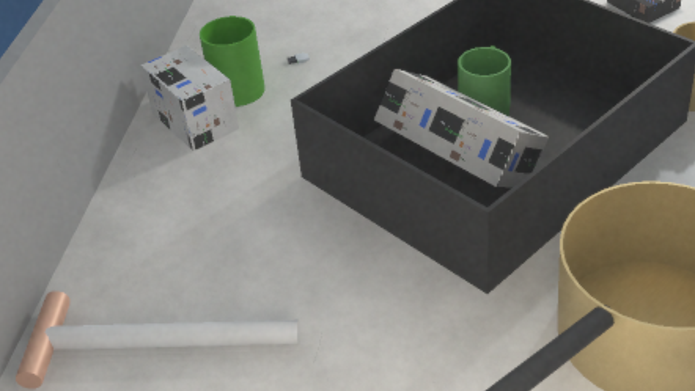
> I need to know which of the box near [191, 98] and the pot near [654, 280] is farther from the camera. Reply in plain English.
Depth comparison of the box near [191, 98] and the pot near [654, 280]: the farther is the box.
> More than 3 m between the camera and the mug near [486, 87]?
No
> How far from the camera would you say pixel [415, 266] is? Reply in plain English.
The depth of pixel [415, 266] is 1.1 m.
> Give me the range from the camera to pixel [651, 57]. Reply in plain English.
The distance from the camera to pixel [651, 57] comes out to 1.3 m.
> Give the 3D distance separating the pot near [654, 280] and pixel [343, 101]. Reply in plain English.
The Euclidean distance from the pot near [654, 280] to pixel [343, 101] measures 0.4 m.
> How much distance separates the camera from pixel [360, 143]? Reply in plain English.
The range from the camera to pixel [360, 143] is 1.1 m.
